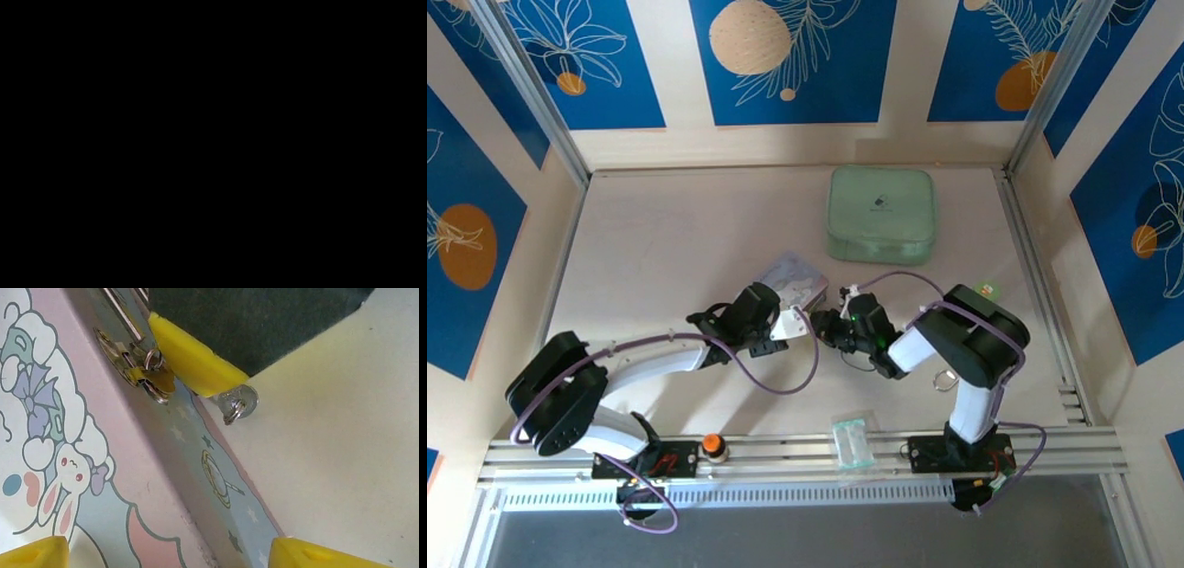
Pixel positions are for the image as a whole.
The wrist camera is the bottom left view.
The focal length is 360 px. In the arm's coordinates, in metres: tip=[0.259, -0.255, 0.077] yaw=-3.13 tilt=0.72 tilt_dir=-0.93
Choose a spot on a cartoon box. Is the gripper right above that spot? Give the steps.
Cartoon box: at (11, 434)
Going straight down, the gripper lands at: (173, 555)
Error right in the image ≈ -0.043 m
Error up in the image ≈ 0.032 m
Image right, in the arm's axes = (cos(yaw), sin(yaw)) = (cos(-3.13), sin(-3.13)) = (-1.000, -0.012)
Image up, in the arm's axes = (-sin(yaw), cos(yaw)) = (0.012, -1.000)
Move = error right × image right + error up × image up = -0.043 × (-1.000, -0.012) + 0.032 × (0.012, -1.000) = (0.043, -0.031) m
New position = tip + move = (0.259, -0.255) + (0.043, -0.031) = (0.302, -0.286) m
Distance to move = √(0.043² + (-0.031)²) = 0.053 m
Lined up (within 0.02 m)? 0.053 ≥ 0.02, so no
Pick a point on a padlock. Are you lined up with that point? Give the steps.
Padlock: at (149, 377)
Going straight down, the gripper lands at: (173, 555)
Error right in the image ≈ -0.008 m
Error up in the image ≈ 0.049 m
Image right, in the arm's axes = (cos(yaw), sin(yaw)) = (cos(-3.13), sin(-3.13)) = (-1.000, -0.012)
Image up, in the arm's axes = (-sin(yaw), cos(yaw)) = (0.012, -1.000)
Move = error right × image right + error up × image up = -0.008 × (-1.000, -0.012) + 0.049 × (0.012, -1.000) = (0.009, -0.049) m
New position = tip + move = (0.259, -0.255) + (0.009, -0.049) = (0.268, -0.304) m
Distance to move = √(0.009² + (-0.049)²) = 0.050 m
Lined up (within 0.02 m)? 0.050 ≥ 0.02, so no
